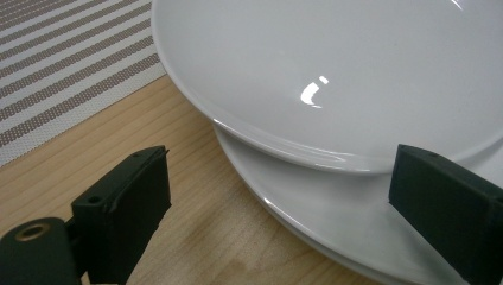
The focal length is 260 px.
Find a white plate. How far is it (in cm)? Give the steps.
Location: (332, 207)
Edge pixels: (318, 249), (354, 176)
Apparent span = sqrt((354 - 318)^2 + (249 - 176)^2) = 81 px
Real span: about 2.8 cm
Depth = focal length * real span / apparent span = 260 * 2.8 / 81 = 9.0 cm
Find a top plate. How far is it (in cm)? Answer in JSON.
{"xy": [332, 80], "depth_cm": 14.0}
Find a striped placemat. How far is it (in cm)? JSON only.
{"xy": [78, 59], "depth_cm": 19.1}
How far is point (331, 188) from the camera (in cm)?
8.8
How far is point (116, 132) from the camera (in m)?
0.152
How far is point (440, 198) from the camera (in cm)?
7.0
